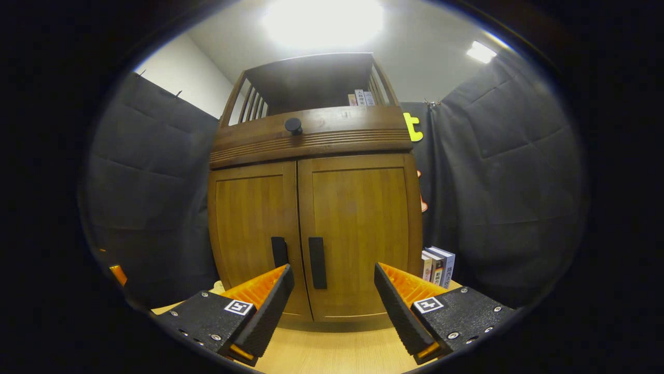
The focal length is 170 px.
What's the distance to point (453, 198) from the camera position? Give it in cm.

~80.8cm.

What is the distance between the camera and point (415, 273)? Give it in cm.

~33.4cm.

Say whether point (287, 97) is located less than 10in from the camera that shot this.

No.

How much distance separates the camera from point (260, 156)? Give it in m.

~0.386m.

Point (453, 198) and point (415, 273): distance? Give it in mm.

~723mm.

